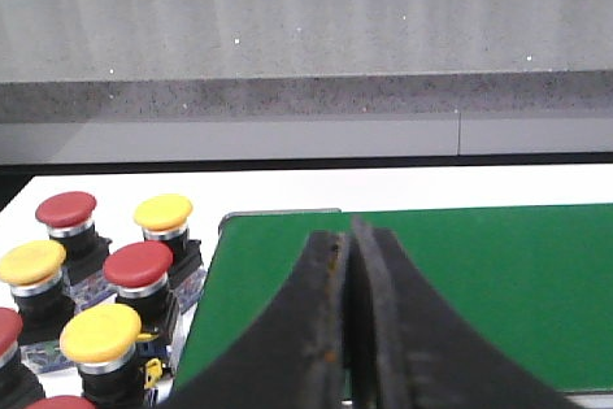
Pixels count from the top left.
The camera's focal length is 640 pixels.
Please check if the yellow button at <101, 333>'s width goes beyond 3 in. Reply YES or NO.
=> NO
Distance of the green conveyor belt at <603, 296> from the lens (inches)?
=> 13.3 in
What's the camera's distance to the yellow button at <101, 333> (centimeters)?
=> 31.8 cm
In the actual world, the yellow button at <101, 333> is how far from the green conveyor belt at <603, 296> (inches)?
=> 10.1 in
